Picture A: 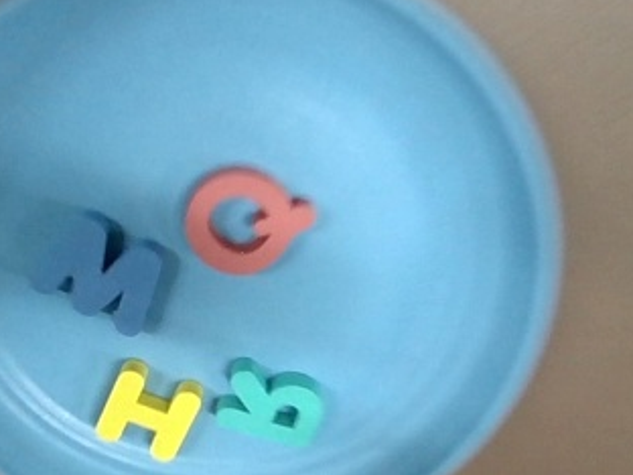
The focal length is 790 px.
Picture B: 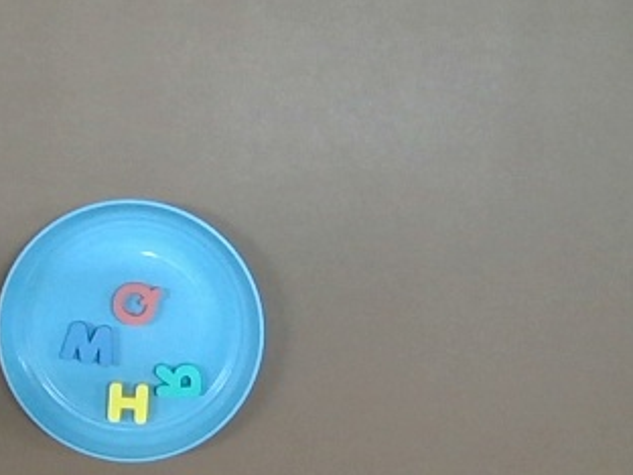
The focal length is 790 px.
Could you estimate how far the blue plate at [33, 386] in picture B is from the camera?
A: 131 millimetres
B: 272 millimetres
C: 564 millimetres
C
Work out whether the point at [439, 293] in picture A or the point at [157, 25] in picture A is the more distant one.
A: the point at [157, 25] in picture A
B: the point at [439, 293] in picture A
B
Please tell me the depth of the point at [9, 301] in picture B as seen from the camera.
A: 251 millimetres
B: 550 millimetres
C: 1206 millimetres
B
